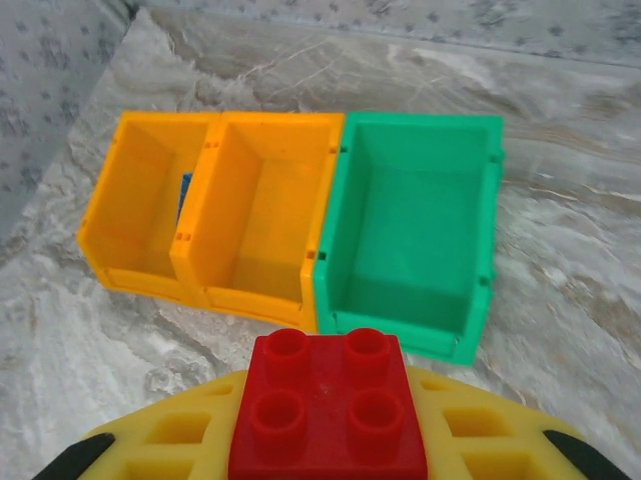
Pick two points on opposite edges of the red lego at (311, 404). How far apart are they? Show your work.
Actual size ≈ 3.0 cm
Edges: (241, 404), (413, 404)
Apparent size = 413 - 241 = 172 px
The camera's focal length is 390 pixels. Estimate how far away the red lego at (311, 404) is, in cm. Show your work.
Distance = focal length × actual size / apparent size = 390 × 3.0 / 172 = 6.8 cm
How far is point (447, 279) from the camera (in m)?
0.34
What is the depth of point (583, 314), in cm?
30.1
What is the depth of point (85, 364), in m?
0.42
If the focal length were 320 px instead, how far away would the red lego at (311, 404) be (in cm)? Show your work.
Distance = focal length × actual size / apparent size = 320 × 3.0 / 172 = 5.6 cm
